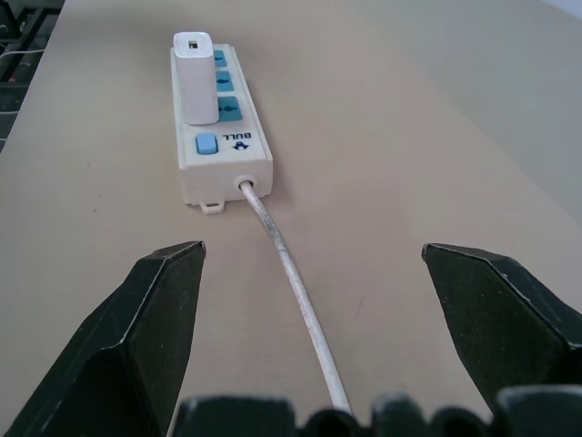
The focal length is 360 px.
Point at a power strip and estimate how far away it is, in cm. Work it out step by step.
Position in the image: (223, 154)
Opposite edges: (177, 132), (260, 125)
Span in pixels = √((260 - 177)² + (132 - 125)²) = 83 px
Actual span ≈ 5.6 cm
Distance = focal length · actual span / span in pixels = 360 · 5.6 / 83 = 24.3 cm
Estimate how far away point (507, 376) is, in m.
0.07
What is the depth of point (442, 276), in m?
0.09
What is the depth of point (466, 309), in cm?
8.1
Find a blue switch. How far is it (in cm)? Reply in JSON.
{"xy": [206, 146], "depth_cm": 21.9}
